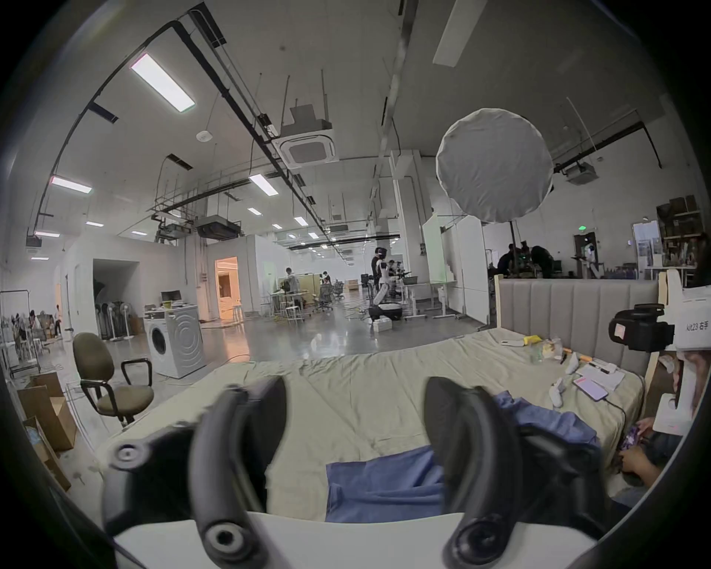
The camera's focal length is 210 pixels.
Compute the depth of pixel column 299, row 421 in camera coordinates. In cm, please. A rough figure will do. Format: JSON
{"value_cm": 62}

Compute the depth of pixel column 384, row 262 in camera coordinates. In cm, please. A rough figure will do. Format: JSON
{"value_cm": 441}

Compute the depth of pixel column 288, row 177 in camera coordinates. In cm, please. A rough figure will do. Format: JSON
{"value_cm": 468}

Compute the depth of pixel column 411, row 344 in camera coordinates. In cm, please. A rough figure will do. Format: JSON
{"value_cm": 278}

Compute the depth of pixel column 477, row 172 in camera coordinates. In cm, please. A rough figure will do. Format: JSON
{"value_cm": 113}

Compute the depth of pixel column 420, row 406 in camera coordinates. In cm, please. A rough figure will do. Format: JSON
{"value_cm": 64}

